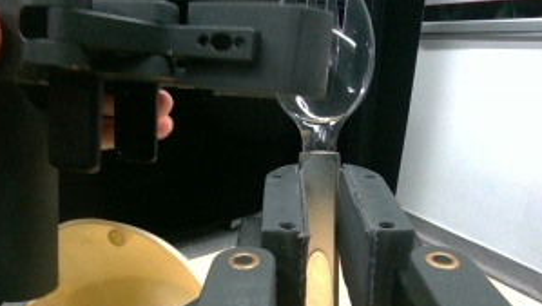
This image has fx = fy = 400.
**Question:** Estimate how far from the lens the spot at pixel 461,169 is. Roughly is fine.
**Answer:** 164 cm

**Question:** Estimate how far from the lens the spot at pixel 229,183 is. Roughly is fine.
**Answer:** 169 cm

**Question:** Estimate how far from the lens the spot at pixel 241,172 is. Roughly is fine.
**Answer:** 171 cm

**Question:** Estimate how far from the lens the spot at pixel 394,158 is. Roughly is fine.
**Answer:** 162 cm

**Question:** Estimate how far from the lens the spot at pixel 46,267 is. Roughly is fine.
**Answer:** 17 cm

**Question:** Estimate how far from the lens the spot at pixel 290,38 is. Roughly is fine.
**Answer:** 9 cm

